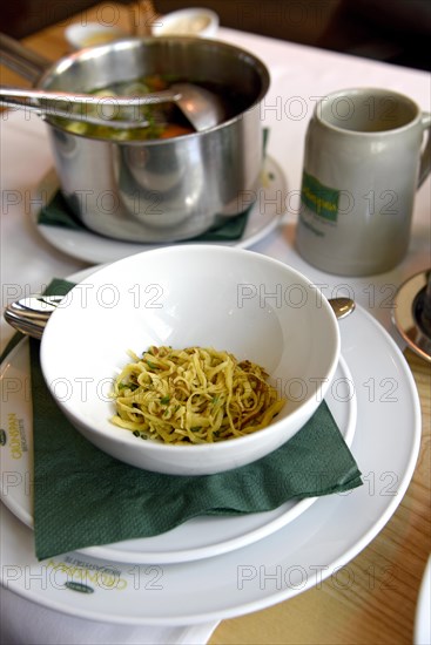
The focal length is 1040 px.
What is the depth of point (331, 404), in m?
0.605
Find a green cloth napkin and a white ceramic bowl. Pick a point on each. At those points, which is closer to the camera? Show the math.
Green cloth napkin: pixel (155, 498), depth ≈ 55.4 cm
White ceramic bowl: pixel (182, 320), depth ≈ 65.5 cm
Depths: 55.4 < 65.5
Closer: green cloth napkin
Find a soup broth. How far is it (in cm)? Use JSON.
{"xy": [141, 115], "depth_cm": 78.7}
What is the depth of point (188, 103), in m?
0.773
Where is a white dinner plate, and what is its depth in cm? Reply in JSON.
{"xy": [120, 250], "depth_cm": 74.3}
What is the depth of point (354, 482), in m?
0.558
